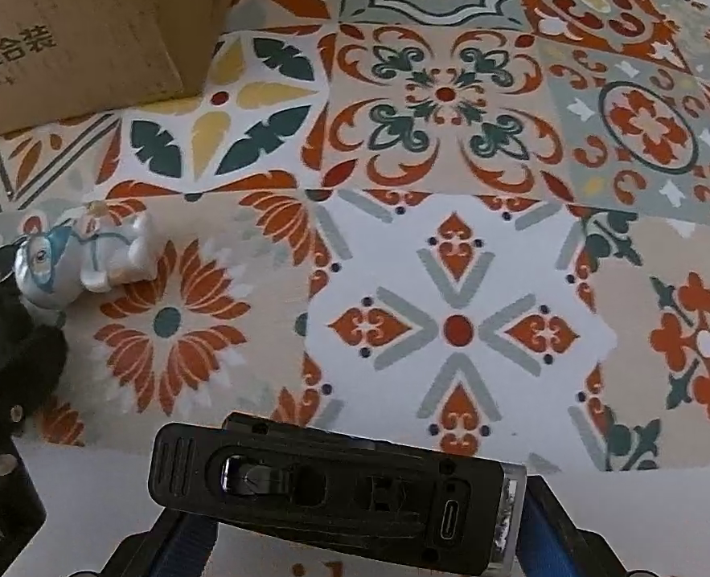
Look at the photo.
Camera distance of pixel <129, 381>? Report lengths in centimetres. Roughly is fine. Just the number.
14
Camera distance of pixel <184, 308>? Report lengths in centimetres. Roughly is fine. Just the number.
15
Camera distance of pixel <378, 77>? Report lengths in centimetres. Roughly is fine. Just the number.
19
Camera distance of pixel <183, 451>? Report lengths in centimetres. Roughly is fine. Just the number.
9
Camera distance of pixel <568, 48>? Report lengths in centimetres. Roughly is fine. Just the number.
20
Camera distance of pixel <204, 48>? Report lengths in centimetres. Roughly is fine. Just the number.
19
